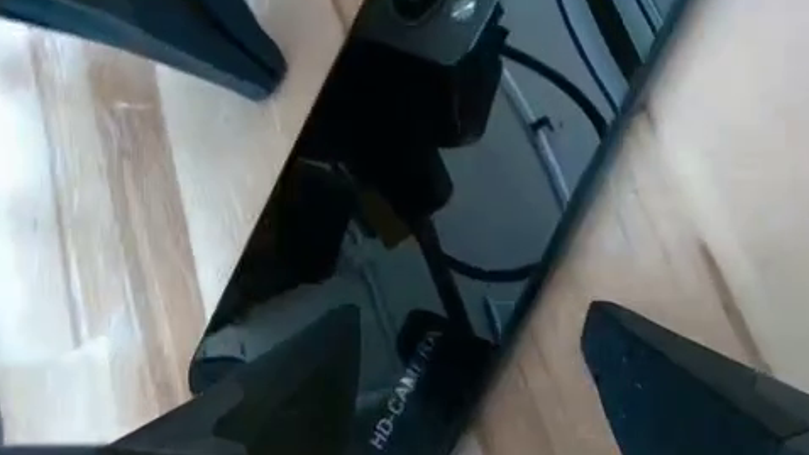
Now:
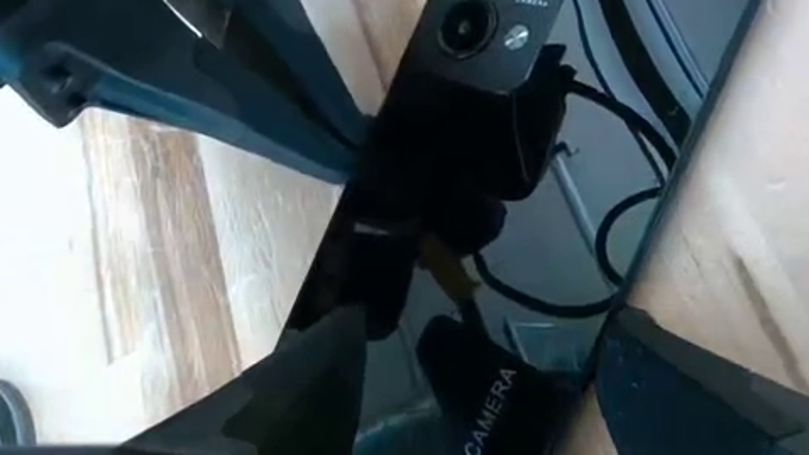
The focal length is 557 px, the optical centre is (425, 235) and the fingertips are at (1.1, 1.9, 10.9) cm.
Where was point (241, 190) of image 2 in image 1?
[210, 169]
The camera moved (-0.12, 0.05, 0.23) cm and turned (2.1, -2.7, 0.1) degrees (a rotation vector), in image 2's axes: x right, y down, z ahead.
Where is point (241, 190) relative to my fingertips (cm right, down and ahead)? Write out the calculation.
Same point in image 1: (210, 169)
Lens distortion: small
Without the rotation = (210, 169) rotated by (-2.1, 2.7, -0.1) degrees = (240, 191)
Disparity in x = 240 - 241 = -1 px, too small to triangulate
Depth ≈ 18.1 cm
Right of the camera = (x - centre x) × depth / focal length = (241 - 425) × 18.1 / 557 = -6.0 cm
Down from the camera = (y - centre y) × depth / focal length = (190 - 235) × 18.1 / 557 = -1.5 cm
From the fingertips = (right, down, depth) - fingertips = (-6.0, -1.5, 18.1) - (1.1, 1.9, 10.9) = (-7.1, -3.4, 7.2) cm
Between the fingers? no
